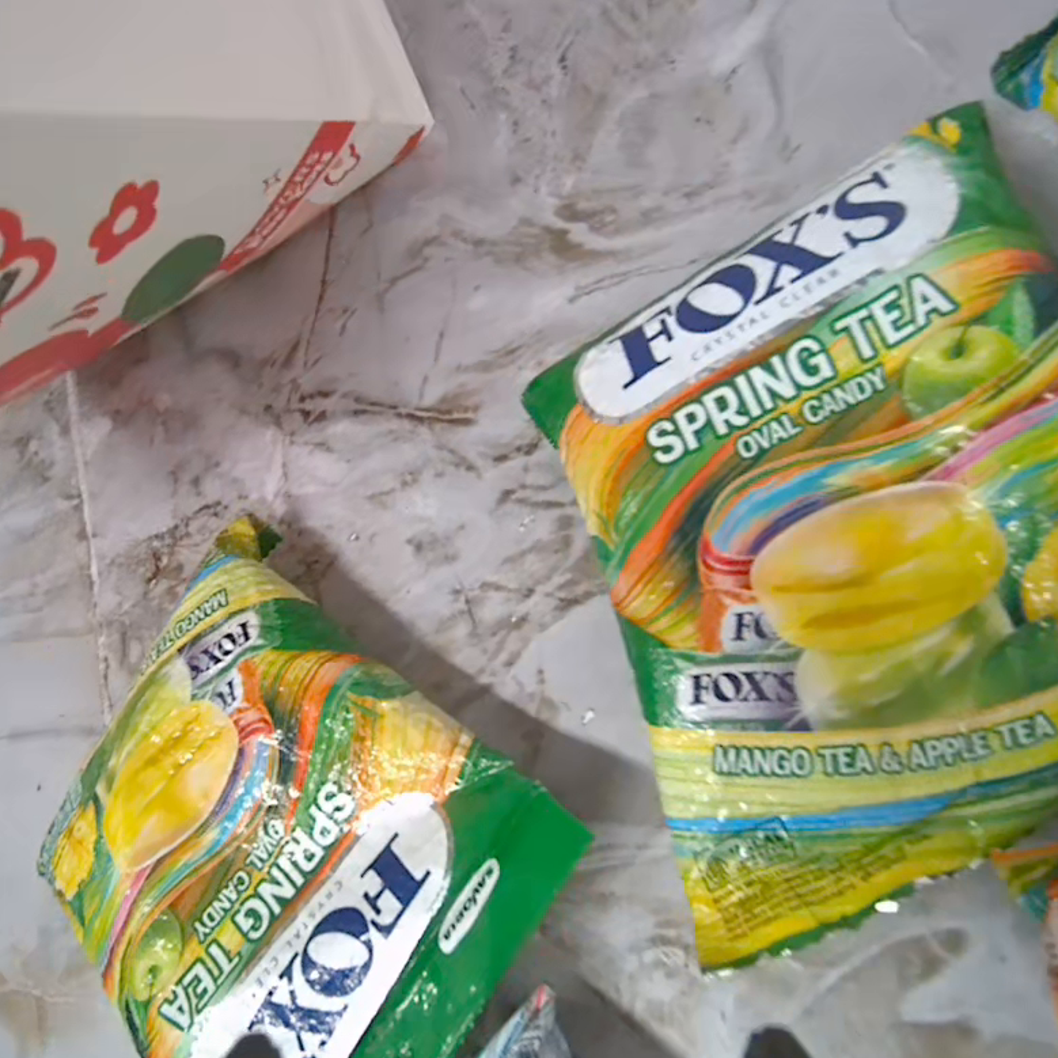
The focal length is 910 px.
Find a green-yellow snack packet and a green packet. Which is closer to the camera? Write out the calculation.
Green-yellow snack packet: pixel (954, 573), depth ≈ 19.5 cm
Green packet: pixel (302, 861), depth ≈ 24.6 cm
Comparison: 19.5 < 24.6
Answer: green-yellow snack packet
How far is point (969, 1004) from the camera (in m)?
0.189
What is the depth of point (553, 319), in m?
0.290
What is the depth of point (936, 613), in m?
0.195
